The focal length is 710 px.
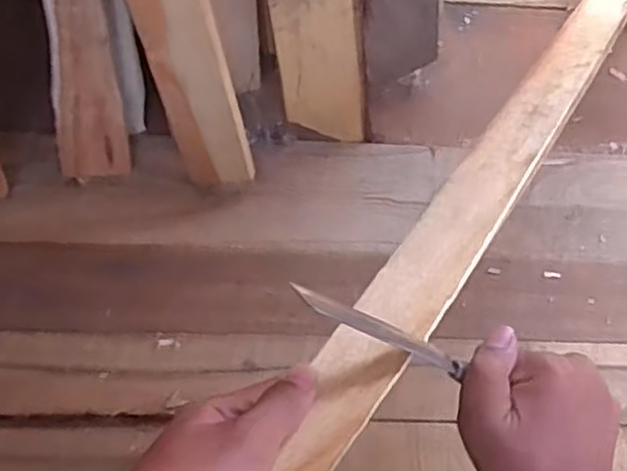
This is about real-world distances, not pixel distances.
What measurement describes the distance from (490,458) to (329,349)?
104 millimetres

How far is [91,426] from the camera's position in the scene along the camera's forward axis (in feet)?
1.866

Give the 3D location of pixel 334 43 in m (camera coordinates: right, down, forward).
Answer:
(0.019, -0.171, 0.631)

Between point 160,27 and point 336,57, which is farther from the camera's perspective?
point 336,57

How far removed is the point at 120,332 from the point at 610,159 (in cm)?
49.9

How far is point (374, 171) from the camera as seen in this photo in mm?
693

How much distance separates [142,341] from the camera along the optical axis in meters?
0.603

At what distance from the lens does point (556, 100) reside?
57.6 centimetres

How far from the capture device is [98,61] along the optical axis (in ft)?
2.039

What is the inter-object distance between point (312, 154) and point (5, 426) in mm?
357

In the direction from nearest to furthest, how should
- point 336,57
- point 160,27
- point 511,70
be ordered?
point 160,27, point 336,57, point 511,70

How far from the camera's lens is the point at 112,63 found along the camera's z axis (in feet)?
2.061

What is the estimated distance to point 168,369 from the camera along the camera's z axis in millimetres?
587

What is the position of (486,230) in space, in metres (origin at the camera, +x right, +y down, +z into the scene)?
(0.111, -0.003, 0.452)

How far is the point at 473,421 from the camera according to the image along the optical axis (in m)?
0.382

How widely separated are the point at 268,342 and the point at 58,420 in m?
0.174

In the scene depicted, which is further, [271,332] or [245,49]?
[245,49]

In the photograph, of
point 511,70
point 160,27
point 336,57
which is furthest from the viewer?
point 511,70

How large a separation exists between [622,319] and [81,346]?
0.467m

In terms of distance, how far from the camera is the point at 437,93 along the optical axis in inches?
29.09

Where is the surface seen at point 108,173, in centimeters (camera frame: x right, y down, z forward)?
(-18.7, -5.7, 65.9)

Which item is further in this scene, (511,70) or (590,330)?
(511,70)

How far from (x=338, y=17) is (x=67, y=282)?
1.075 feet
